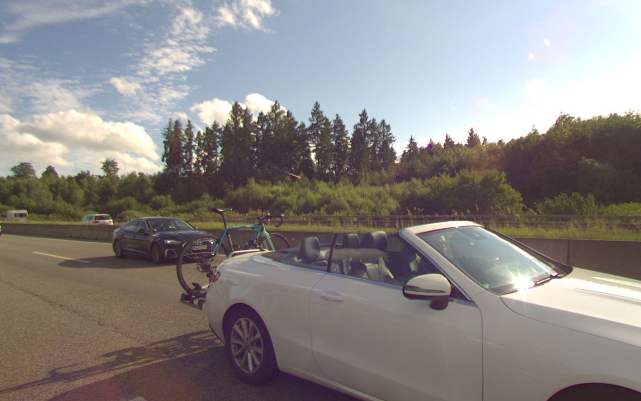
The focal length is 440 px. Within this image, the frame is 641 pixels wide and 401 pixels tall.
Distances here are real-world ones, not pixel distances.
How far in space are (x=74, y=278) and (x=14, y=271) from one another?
334 centimetres

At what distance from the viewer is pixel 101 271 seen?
41.6ft

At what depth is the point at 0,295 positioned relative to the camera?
911cm

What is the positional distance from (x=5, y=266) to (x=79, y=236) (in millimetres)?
16340

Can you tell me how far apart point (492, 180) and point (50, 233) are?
3392 centimetres

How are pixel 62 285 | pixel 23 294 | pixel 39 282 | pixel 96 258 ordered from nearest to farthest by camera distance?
pixel 23 294
pixel 62 285
pixel 39 282
pixel 96 258

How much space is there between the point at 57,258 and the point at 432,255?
53.2 feet

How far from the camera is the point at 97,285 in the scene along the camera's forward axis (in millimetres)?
10037

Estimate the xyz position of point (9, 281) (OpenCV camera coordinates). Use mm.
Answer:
(-7242, 1856, 11047)

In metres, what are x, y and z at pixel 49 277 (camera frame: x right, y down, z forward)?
(-6.70, 1.87, 11.66)

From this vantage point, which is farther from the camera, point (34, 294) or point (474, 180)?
point (474, 180)

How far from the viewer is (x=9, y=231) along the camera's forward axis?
43080 millimetres

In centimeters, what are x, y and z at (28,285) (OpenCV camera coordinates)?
(-636, 181, 1029)

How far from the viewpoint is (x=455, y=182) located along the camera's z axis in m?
37.3

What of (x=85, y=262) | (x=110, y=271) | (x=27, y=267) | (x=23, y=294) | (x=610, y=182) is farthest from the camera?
(x=610, y=182)

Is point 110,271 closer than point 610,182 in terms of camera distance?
Yes

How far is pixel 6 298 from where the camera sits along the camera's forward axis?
28.4 feet

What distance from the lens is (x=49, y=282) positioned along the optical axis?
1061 cm

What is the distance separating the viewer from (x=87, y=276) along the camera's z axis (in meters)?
11.3

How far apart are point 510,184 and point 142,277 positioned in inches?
1278

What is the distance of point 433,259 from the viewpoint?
433cm

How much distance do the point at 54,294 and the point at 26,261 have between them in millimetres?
8219

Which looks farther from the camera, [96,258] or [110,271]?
[96,258]
